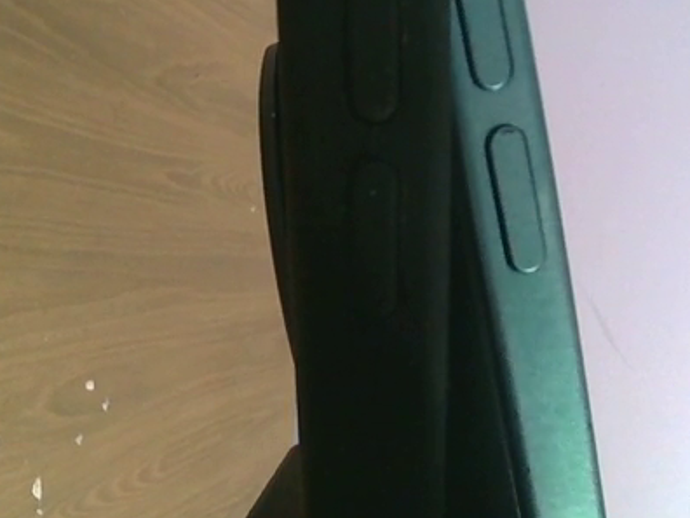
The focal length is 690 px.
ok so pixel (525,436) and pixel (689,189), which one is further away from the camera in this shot Pixel (689,189) is further away.
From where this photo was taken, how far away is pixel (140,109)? Close to 42.3 centimetres.
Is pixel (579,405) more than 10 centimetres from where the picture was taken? No.
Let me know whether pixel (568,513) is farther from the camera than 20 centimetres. No.
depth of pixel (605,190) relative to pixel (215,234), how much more Around 17.9 centimetres deeper.
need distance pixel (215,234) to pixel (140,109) Around 13.1 centimetres.
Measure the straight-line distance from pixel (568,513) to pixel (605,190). About 69.5 centimetres.
